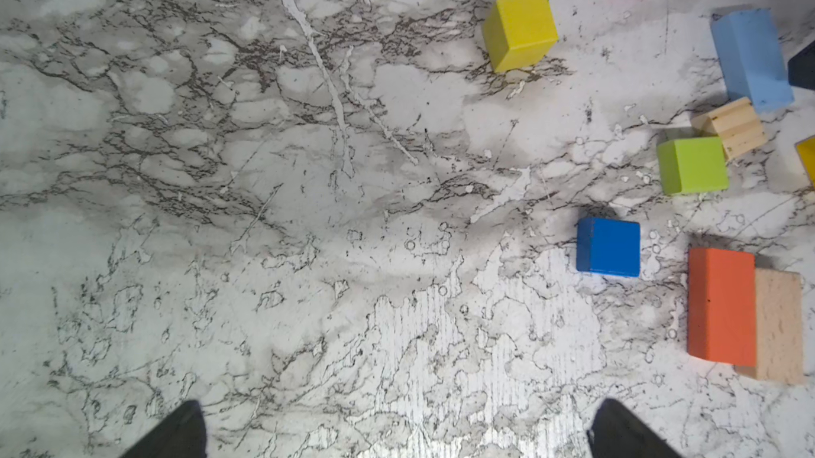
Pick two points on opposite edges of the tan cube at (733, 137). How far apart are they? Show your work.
Real span ≈ 2.9 cm
Endpoints: (719, 108), (741, 154)
Span in the image = √((741 − 719)² + (154 − 108)²) = 51 px
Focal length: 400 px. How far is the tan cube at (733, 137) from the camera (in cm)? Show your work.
Distance from the camera = focal length × real span / span in the image = 400 × 2.9 / 51 = 22.7 cm
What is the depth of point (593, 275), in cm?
23.9
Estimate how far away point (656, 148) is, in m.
0.253
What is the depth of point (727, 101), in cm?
26.1
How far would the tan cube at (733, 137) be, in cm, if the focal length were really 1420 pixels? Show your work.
Distance from the camera = focal length × real span / span in the image = 1420 × 2.9 / 51 = 80.7 cm
